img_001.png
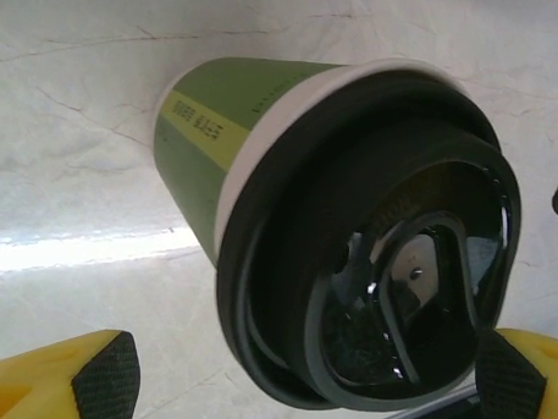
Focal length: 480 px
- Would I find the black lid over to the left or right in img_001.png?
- right
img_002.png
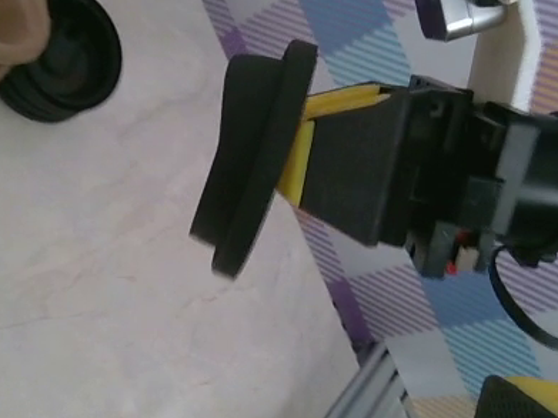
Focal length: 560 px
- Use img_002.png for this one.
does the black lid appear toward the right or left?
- left
